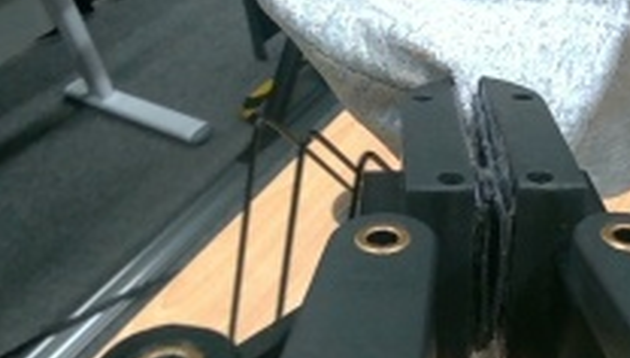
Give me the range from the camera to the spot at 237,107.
Close to 1.78 metres.
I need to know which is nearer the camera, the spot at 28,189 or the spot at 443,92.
The spot at 443,92, by the look of it.
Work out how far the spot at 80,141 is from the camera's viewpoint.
Estimated at 1.78 metres.
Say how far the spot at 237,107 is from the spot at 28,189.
I get 0.52 metres.
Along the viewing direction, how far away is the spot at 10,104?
1.96 metres, roughly.
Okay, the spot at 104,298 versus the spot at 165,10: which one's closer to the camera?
That would be the spot at 104,298.
